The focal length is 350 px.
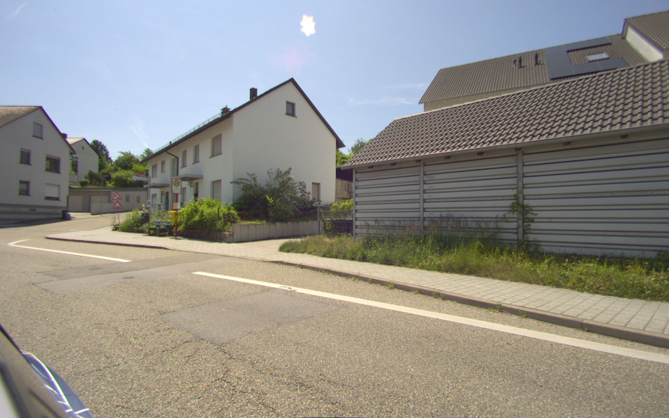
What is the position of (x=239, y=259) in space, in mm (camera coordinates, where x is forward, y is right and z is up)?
(10624, -2741, -1543)

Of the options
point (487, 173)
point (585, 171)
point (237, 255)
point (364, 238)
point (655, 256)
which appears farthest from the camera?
point (237, 255)

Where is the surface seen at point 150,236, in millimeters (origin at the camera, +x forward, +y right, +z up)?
(18869, -9706, -1499)

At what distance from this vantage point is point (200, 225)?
16660 mm

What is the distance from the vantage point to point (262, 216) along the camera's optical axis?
18.1 m

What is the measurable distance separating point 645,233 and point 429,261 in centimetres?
397

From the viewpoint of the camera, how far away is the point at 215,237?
599 inches

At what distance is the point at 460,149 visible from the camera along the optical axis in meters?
8.31

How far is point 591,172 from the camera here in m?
6.97

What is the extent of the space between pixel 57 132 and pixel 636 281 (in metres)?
45.1

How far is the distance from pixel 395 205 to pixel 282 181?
1296cm

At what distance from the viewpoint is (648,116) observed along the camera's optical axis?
6356 mm

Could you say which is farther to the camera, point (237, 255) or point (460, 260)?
point (237, 255)

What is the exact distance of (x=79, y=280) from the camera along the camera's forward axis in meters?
7.51

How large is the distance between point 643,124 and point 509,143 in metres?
2.18

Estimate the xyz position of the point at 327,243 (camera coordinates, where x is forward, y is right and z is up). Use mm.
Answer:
(11521, -77, -1139)

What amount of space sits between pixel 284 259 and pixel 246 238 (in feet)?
21.0

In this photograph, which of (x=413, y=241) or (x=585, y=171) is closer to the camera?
(x=585, y=171)

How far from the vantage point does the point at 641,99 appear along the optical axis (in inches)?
272

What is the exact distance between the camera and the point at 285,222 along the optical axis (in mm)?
18595

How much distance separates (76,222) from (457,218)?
37560 mm

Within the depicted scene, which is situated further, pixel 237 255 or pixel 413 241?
pixel 237 255

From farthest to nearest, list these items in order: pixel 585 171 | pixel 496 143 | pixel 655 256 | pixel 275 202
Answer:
pixel 275 202 > pixel 496 143 > pixel 585 171 > pixel 655 256
